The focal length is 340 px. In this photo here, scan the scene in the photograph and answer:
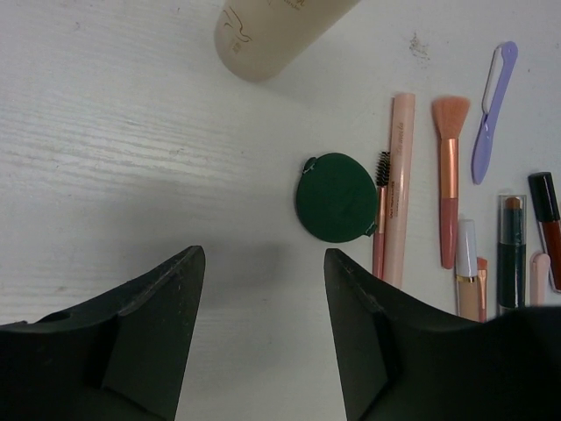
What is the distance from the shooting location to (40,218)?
154 mm

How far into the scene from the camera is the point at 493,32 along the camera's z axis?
243 millimetres

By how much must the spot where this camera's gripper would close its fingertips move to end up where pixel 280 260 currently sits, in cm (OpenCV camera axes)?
(0.7, 0.9, 4.7)

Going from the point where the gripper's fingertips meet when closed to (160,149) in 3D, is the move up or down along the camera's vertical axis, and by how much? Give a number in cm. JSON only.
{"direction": "up", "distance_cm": 5.0}

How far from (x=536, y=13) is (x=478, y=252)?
18.6 cm

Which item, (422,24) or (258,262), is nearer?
(258,262)

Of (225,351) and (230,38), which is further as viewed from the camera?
(225,351)

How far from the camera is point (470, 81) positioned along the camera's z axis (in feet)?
0.783

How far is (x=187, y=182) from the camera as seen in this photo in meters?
0.176

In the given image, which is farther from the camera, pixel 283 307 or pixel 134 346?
pixel 283 307

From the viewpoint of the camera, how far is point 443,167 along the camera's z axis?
9.02 inches

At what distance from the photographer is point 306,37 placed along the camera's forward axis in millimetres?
133

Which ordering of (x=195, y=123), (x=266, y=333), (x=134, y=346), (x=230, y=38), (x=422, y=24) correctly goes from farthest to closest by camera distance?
1. (x=422, y=24)
2. (x=266, y=333)
3. (x=195, y=123)
4. (x=230, y=38)
5. (x=134, y=346)

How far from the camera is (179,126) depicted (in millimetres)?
173

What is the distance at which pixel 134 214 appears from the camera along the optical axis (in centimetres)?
16.8

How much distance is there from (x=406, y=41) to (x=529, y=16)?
0.391 ft

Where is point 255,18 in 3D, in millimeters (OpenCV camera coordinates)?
(-8, -75, 130)

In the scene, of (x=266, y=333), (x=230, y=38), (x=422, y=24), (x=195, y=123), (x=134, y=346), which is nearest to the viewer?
(x=134, y=346)

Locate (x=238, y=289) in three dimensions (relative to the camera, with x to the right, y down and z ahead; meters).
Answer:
(-0.021, 0.041, 0.189)

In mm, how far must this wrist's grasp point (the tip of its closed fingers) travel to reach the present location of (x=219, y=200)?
48

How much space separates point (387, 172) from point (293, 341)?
11.9 centimetres

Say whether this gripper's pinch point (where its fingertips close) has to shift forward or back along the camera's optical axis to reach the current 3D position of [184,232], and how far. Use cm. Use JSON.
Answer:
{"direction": "forward", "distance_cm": 2.7}

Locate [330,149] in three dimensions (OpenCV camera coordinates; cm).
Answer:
(3.1, -3.9, 20.3)

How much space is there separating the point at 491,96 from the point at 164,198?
23.5 centimetres

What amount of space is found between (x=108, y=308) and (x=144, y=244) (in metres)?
0.093

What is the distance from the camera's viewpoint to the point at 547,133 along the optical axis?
0.885ft

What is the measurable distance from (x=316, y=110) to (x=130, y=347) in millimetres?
162
